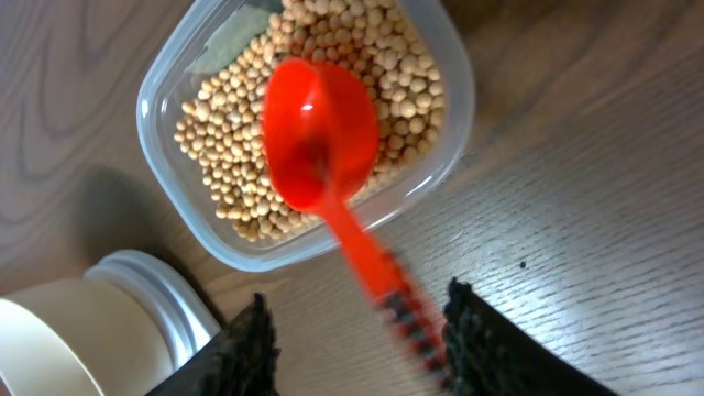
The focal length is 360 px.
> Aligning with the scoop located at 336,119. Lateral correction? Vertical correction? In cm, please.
0.5 to the left, 4.1 up
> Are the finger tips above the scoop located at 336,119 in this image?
no
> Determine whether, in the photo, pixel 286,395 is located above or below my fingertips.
below
